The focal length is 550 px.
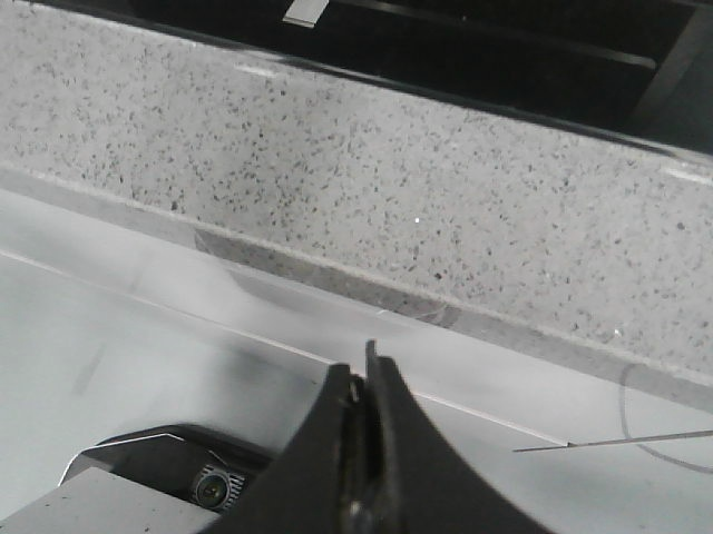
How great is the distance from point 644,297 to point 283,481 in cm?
17.7

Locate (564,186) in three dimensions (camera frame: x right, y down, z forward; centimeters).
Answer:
(8.5, -2.7, 22.1)

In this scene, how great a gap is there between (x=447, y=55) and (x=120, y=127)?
0.147 meters

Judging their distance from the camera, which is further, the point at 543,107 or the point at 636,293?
the point at 543,107

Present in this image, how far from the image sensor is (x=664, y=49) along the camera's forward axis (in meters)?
0.236

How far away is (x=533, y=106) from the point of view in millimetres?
231

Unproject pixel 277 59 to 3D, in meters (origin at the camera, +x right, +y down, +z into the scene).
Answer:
(-0.034, -0.088, 0.249)

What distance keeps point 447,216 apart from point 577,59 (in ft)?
0.300

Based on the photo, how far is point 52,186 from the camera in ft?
0.775

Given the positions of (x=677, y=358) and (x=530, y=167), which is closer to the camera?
(x=677, y=358)

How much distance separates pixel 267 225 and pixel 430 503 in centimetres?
16.8

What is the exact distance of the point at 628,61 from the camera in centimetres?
23.5

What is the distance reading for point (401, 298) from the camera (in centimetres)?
21.5

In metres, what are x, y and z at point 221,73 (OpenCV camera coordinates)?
(-0.060, -0.082, 0.250)

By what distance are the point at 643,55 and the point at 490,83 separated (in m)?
0.066

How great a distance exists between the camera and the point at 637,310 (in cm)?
20.2

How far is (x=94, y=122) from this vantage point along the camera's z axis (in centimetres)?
24.4

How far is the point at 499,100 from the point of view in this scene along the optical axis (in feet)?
0.765

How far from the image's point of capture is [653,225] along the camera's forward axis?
213 mm

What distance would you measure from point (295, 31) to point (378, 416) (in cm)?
20.8
